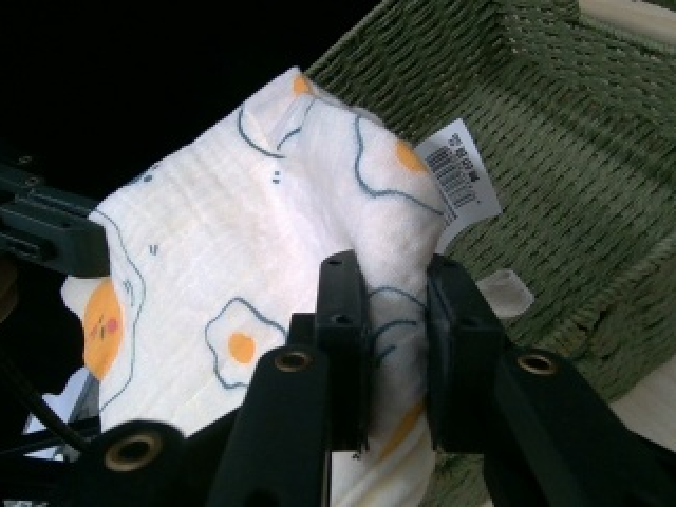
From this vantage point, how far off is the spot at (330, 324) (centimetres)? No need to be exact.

7 centimetres

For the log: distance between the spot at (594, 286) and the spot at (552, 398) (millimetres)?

250 millimetres

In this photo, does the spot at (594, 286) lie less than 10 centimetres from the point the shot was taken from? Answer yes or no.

No

